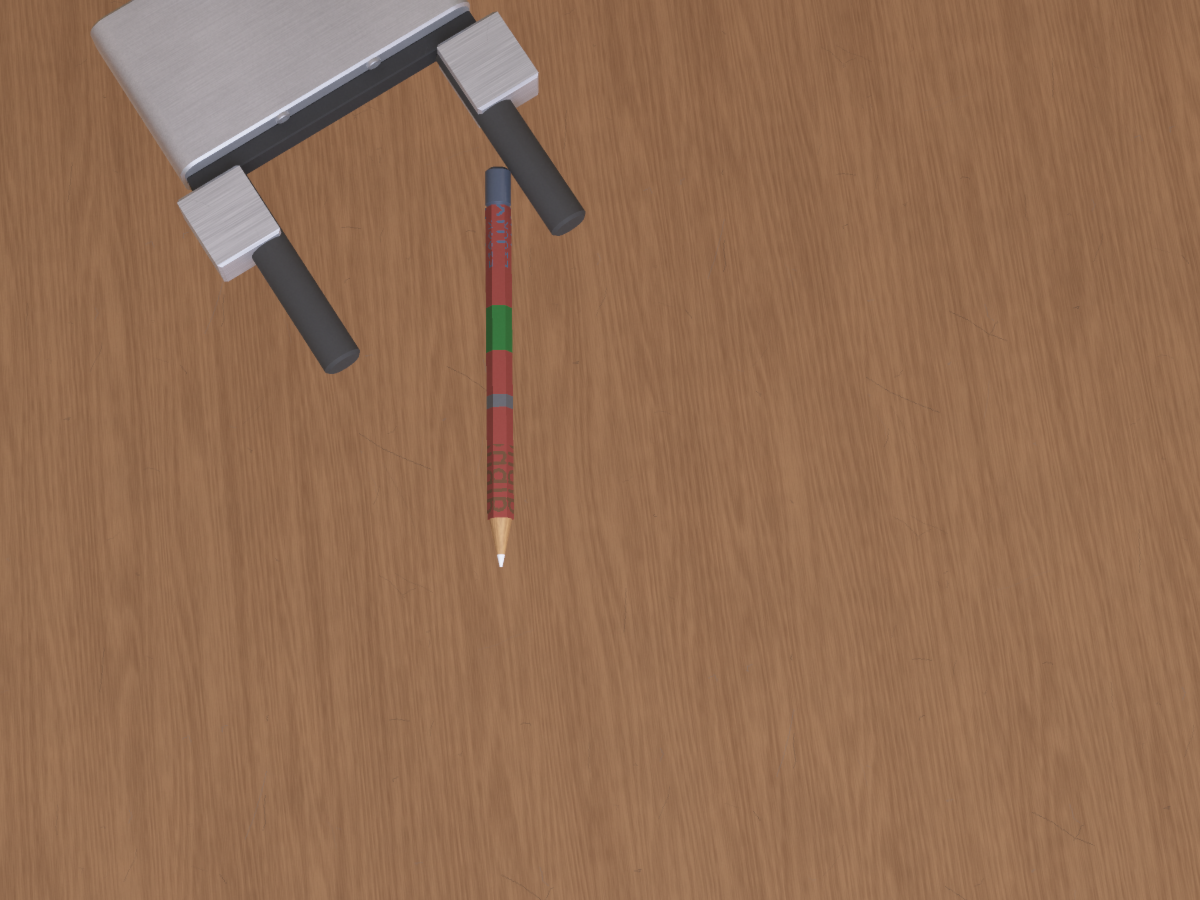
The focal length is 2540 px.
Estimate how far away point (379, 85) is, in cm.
81.7
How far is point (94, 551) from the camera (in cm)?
179.8
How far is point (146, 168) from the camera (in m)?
1.879
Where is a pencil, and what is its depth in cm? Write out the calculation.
Position in the image: (499, 356)
Opposite edges: (497, 166), (501, 566)
Apparent span = sqrt((501 - 497)^2 + (566 - 166)^2) = 400 px
True span ≈ 12.9 cm
Distance from the camera = focal length * true span / apparent span = 2540 * 12.9 / 400 = 81.9 cm
